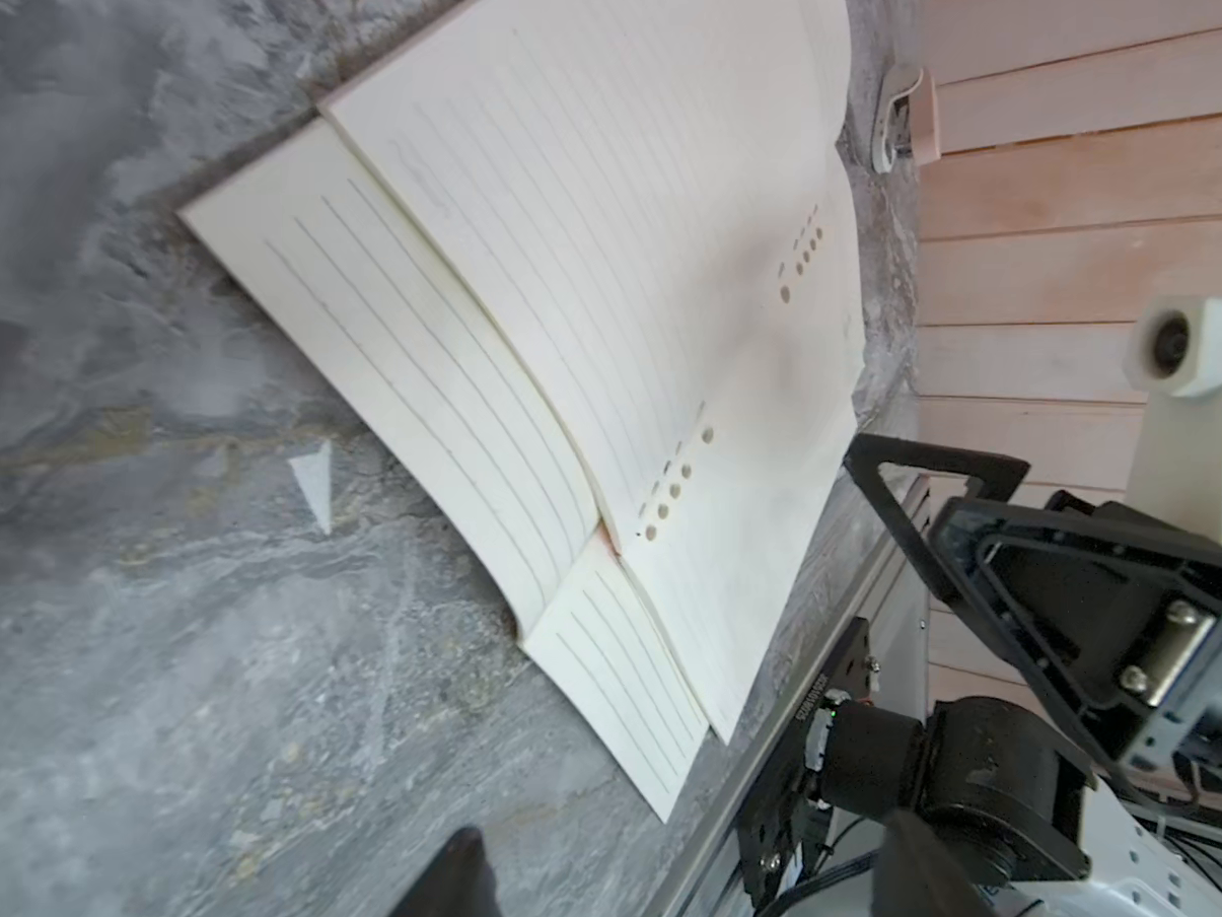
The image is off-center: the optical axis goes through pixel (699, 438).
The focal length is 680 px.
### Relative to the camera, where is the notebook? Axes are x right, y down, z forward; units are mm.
(-40, -58, 192)

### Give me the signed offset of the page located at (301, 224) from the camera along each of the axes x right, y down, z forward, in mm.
(-80, -46, 142)

